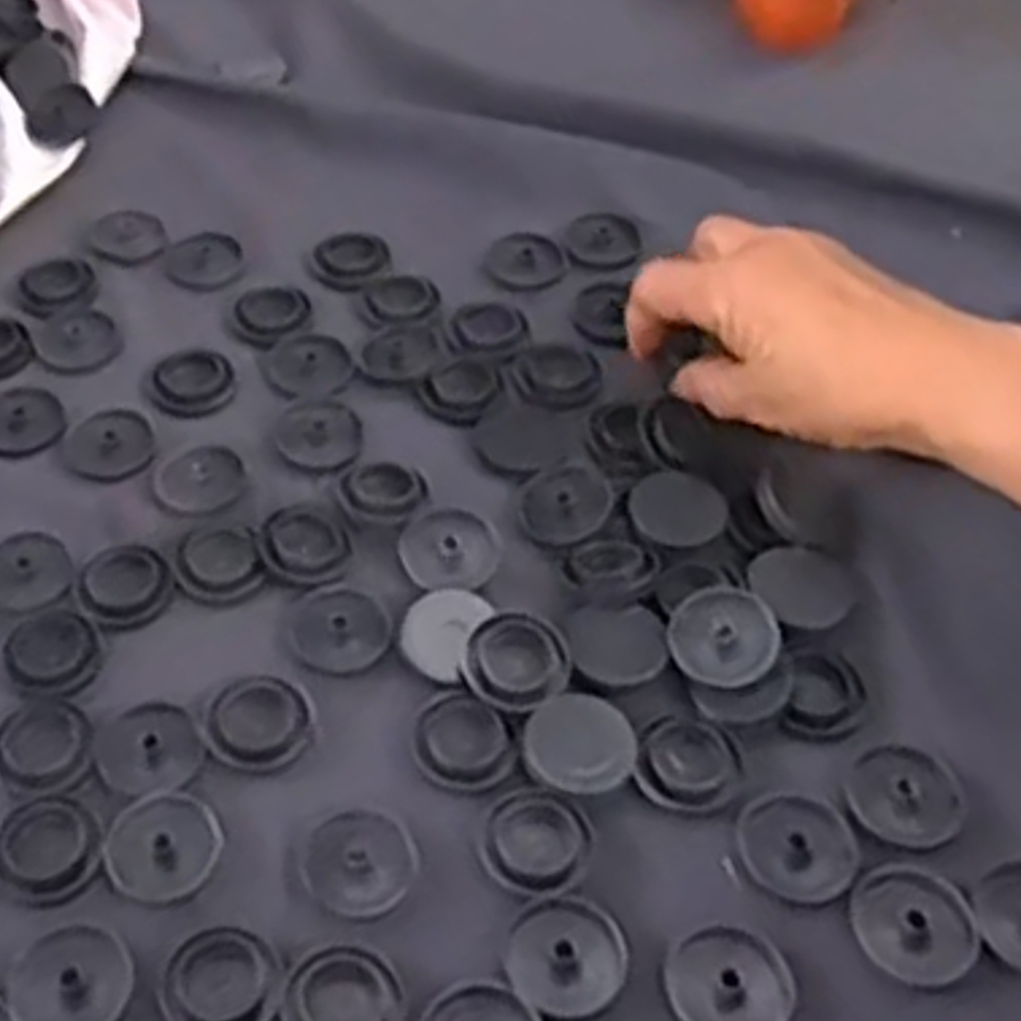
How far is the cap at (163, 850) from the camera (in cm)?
45.6
